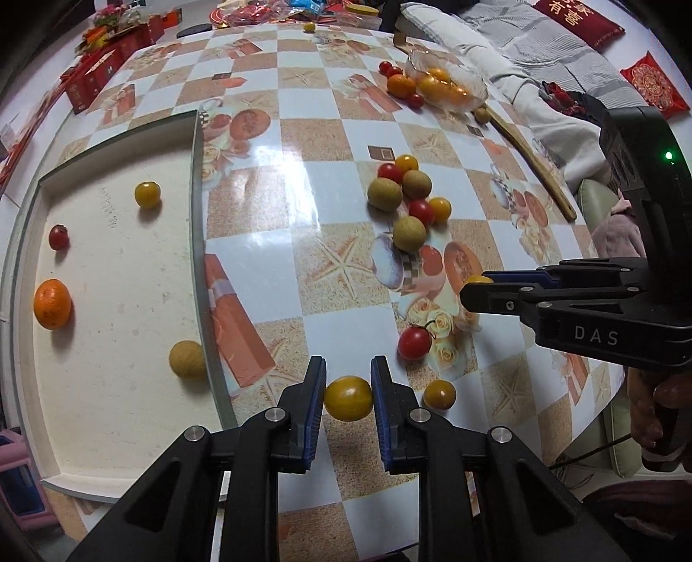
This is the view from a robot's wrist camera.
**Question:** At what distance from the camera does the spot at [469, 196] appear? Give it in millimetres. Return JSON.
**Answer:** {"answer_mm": 239}

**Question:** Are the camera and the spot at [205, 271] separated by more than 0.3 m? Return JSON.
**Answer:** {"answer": false}

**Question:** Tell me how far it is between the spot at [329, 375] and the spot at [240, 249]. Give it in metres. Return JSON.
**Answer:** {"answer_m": 0.106}

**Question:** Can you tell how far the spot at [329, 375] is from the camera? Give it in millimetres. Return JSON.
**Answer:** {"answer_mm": 167}

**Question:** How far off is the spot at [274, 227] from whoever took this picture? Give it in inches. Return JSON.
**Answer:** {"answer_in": 7.3}

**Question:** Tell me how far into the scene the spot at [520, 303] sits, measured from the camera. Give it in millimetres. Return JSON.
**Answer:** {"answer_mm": 121}

